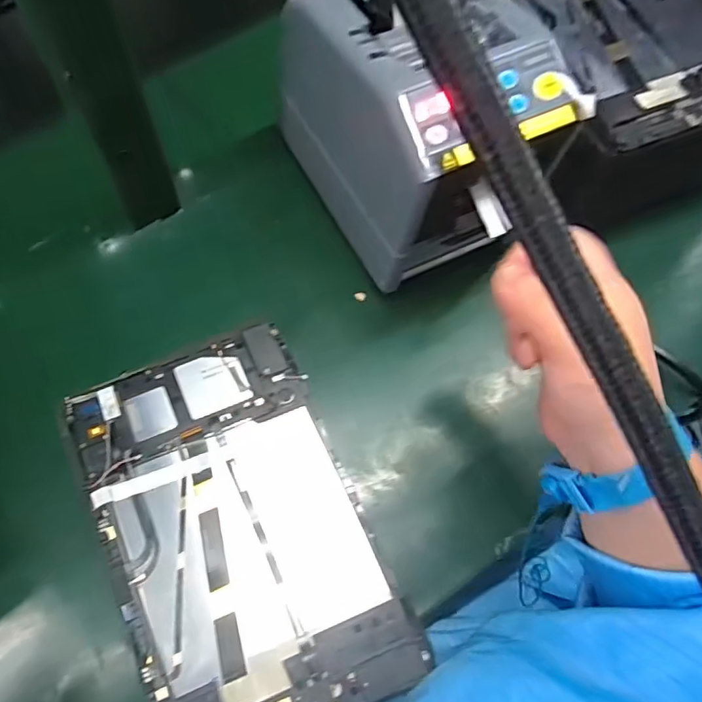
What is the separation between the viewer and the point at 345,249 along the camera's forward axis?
42.0cm

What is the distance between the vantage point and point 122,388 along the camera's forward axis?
328 millimetres

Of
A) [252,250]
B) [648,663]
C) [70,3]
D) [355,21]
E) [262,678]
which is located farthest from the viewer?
[252,250]

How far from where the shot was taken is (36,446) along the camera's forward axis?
39.2 cm

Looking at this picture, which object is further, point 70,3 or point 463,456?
point 463,456

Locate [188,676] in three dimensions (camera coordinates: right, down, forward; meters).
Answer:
(-0.088, 0.174, 0.249)

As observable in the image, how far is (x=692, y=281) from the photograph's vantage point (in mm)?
454

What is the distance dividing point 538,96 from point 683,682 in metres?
0.29

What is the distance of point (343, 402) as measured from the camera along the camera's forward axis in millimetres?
361

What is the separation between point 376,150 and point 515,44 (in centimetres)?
9.0

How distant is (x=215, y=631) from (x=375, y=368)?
0.20 meters

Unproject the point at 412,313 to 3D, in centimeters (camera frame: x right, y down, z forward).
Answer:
(4.2, -2.3, 39.9)

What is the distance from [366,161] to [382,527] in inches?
8.91

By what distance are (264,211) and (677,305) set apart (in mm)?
332

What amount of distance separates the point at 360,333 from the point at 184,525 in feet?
0.60

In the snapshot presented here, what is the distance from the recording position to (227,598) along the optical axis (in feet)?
0.90

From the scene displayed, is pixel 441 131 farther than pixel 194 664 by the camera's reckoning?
Yes

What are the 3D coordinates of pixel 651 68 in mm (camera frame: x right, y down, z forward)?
(203, -187, 417)

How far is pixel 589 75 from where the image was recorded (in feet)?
1.33

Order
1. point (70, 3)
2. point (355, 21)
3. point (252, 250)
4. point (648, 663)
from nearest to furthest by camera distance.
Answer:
point (648, 663)
point (70, 3)
point (355, 21)
point (252, 250)

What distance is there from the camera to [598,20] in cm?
43.6

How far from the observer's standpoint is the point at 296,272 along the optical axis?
411 mm

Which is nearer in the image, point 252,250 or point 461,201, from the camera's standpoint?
point 461,201
